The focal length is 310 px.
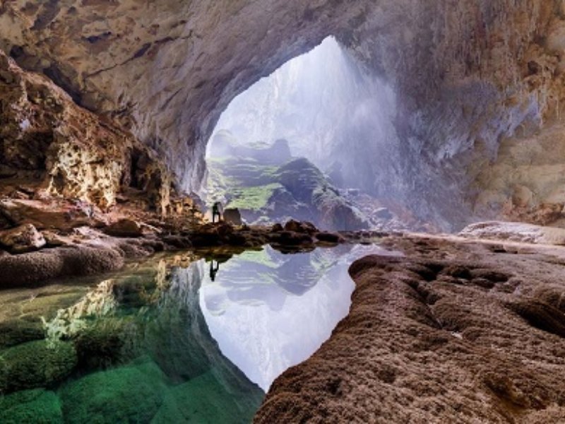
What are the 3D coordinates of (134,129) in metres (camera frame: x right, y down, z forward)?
(-8.49, -4.72, 18.02)

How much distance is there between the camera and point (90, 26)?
1493cm

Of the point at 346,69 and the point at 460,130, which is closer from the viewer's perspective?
the point at 460,130

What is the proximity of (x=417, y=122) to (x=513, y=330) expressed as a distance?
32.5m

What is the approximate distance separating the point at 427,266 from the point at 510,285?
4.66 ft

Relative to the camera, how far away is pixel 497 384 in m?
1.96

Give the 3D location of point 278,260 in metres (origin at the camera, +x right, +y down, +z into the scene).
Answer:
(-0.12, 1.48, 9.59)

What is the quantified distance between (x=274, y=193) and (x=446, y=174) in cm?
3616

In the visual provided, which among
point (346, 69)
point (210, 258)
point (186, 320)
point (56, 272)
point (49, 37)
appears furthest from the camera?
point (346, 69)

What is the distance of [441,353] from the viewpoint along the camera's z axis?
92.6 inches

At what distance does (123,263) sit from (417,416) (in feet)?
24.8

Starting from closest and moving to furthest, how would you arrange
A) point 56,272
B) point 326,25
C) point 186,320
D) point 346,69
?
point 186,320
point 56,272
point 326,25
point 346,69

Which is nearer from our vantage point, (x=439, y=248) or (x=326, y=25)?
(x=439, y=248)

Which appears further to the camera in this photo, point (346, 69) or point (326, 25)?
point (346, 69)

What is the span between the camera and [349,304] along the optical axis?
4.41m

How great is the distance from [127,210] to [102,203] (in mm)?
1026

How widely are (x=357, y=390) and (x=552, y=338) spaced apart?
2141mm

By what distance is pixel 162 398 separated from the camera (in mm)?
2477

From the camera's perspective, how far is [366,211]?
54.6 metres

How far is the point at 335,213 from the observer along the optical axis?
50656 millimetres

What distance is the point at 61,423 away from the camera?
6.70ft

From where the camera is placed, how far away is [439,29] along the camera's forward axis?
23.8 metres

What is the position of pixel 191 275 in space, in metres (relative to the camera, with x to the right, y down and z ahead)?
(-2.02, 1.42, 6.97)
